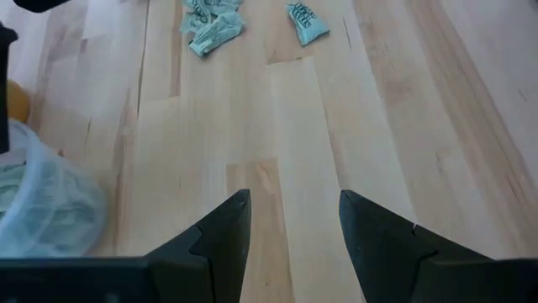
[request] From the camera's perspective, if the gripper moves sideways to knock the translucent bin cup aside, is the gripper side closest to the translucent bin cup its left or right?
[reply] Left
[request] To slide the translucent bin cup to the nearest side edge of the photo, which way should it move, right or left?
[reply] Left
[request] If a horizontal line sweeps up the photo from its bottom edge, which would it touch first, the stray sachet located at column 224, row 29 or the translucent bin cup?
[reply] The translucent bin cup
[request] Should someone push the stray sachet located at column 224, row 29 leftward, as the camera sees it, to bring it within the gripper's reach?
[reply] No
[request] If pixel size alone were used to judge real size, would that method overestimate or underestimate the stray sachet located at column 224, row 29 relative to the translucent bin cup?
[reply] Underestimate
